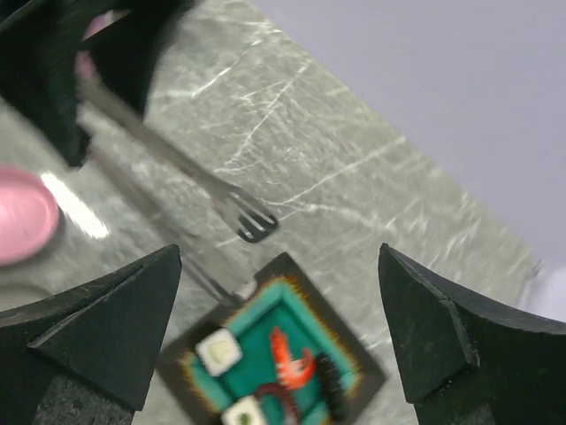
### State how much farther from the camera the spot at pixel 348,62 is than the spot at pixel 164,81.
11.2 centimeters

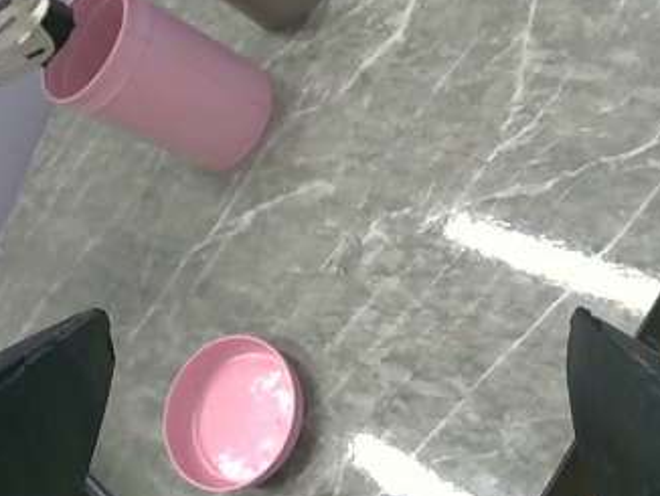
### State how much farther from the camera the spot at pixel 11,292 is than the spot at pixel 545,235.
39.5 centimeters

